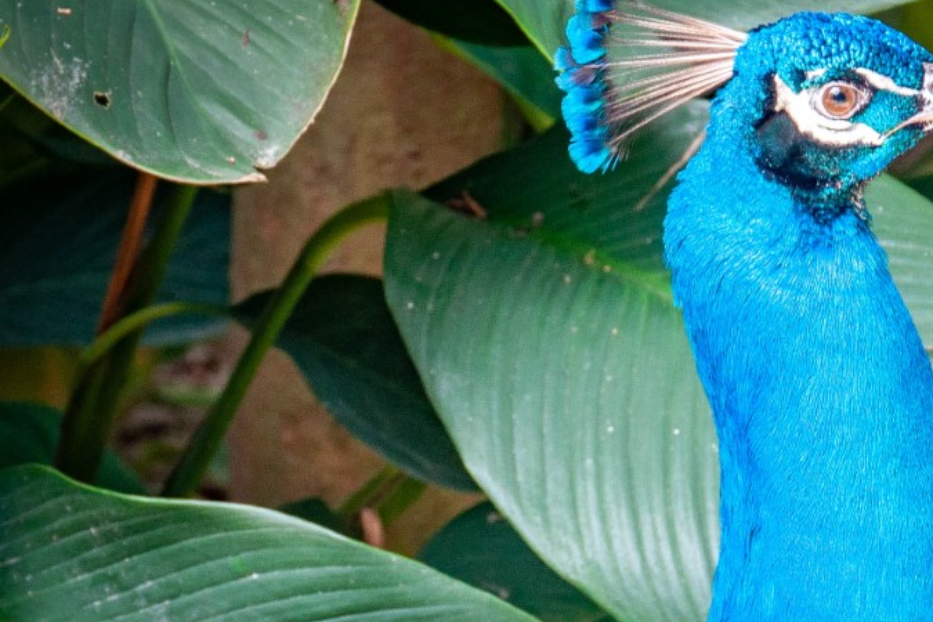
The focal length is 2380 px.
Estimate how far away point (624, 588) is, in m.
0.735
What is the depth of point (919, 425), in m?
0.625
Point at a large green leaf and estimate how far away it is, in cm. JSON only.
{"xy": [643, 427], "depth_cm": 75.2}
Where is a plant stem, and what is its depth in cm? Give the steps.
Location: (114, 310)
Opposite edges: (72, 477), (174, 185)
Size in the image = √((174 - 72)² + (477 - 185)²) = 309 px
True size ≈ 11.7 cm
Depth = focal length × true size / size in the image = 2380 × 11.7 / 309 = 90.1 cm
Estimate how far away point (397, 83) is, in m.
1.014
